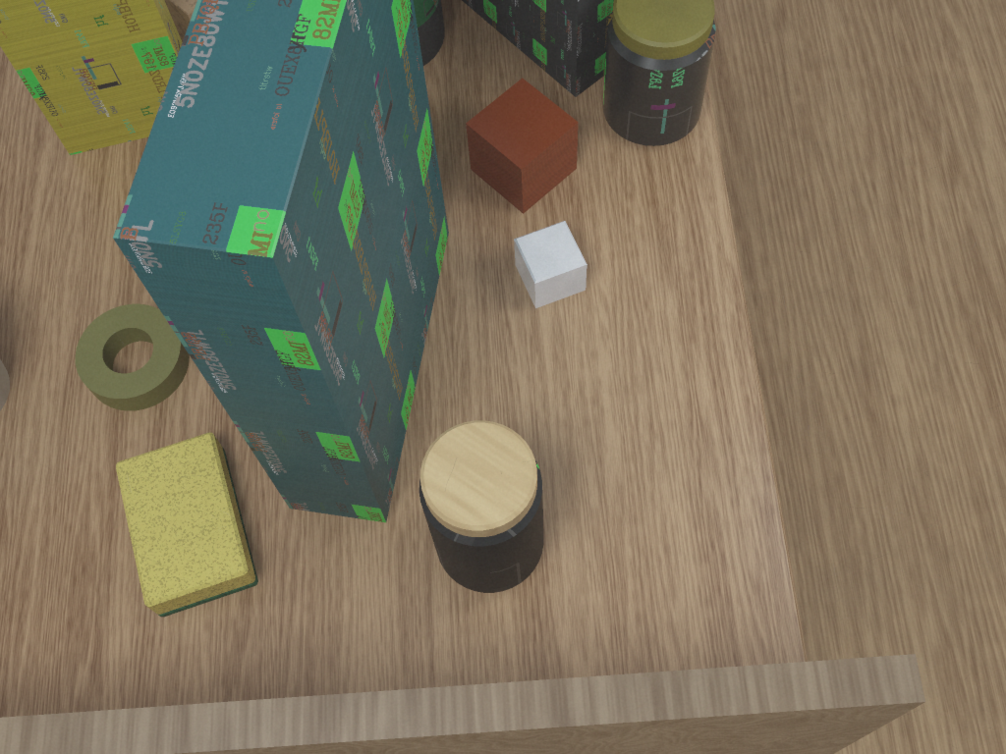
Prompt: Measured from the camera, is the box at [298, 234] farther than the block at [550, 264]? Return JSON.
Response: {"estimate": false}

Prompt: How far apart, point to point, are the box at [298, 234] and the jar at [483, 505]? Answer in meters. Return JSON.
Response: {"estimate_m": 0.187}

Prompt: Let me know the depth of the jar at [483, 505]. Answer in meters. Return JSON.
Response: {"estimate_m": 0.564}

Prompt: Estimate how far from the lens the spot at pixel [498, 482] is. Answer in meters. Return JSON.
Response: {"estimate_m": 0.568}

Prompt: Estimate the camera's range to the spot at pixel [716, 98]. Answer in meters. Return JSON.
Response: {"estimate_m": 1.797}

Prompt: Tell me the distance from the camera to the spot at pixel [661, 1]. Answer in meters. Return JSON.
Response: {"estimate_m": 0.713}

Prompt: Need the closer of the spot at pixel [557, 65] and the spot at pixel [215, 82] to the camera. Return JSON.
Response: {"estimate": "spot at pixel [215, 82]"}

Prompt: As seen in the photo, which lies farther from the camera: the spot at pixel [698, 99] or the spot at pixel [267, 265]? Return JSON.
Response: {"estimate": "spot at pixel [698, 99]"}

